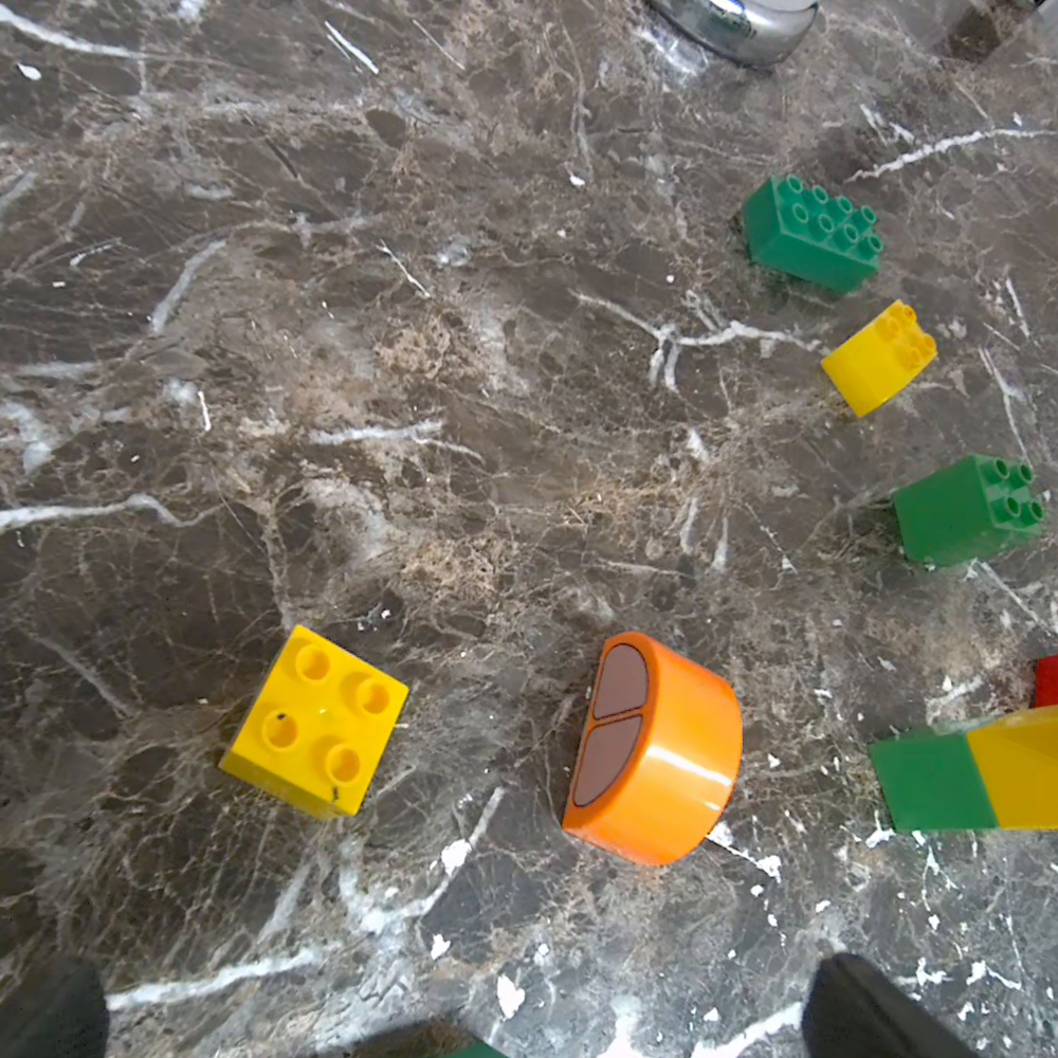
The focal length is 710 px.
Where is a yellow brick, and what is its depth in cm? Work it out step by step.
Pixel: (308, 745)
Opposite edges: (259, 696), (379, 761)
Size in the image = sqrt((379 - 259)^2 + (761 - 696)^2) = 136 px
Real size: about 3.1 cm
Depth = focal length * real size / size in the image = 710 * 3.1 / 136 = 16.2 cm
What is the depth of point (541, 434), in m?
0.262
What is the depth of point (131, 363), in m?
0.211
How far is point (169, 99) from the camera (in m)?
0.240
